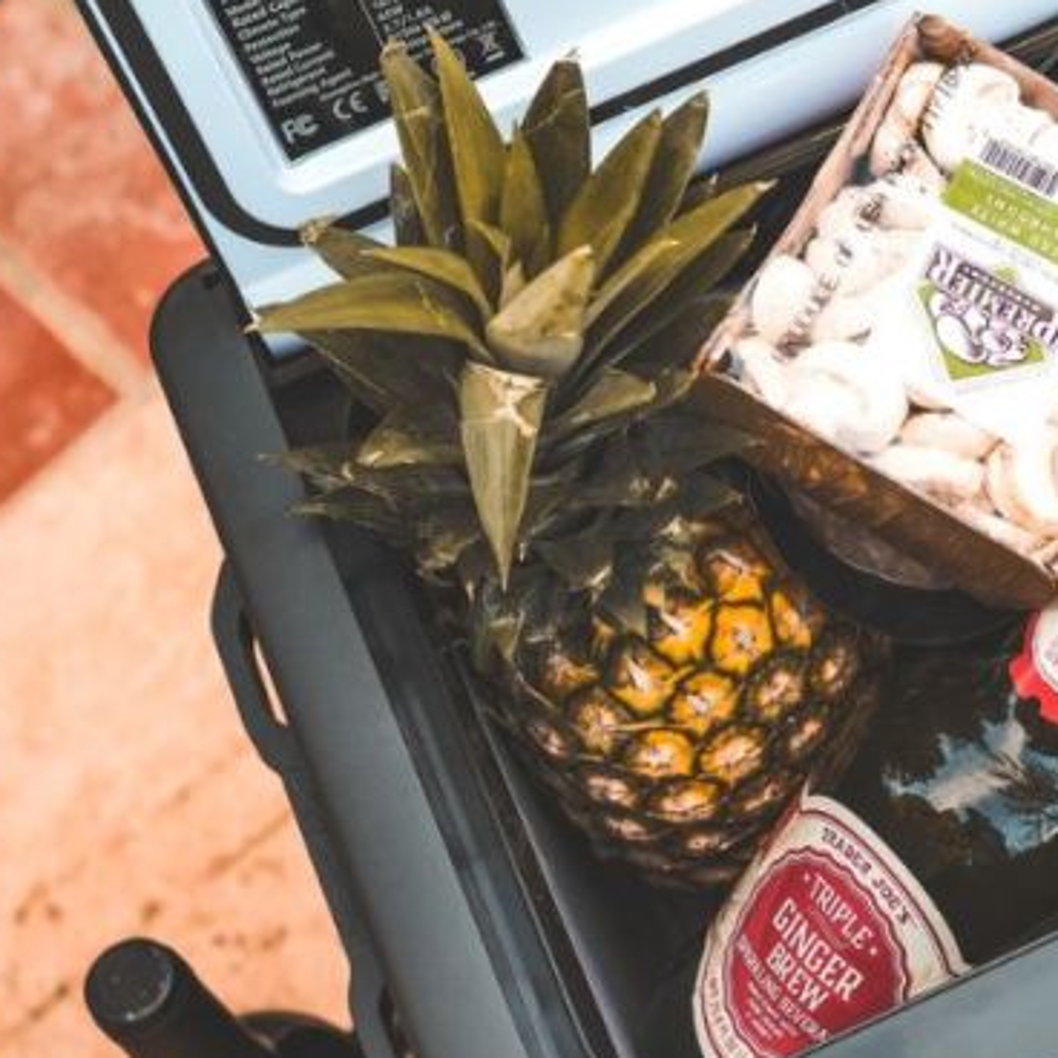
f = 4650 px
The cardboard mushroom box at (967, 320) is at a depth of 4ft.
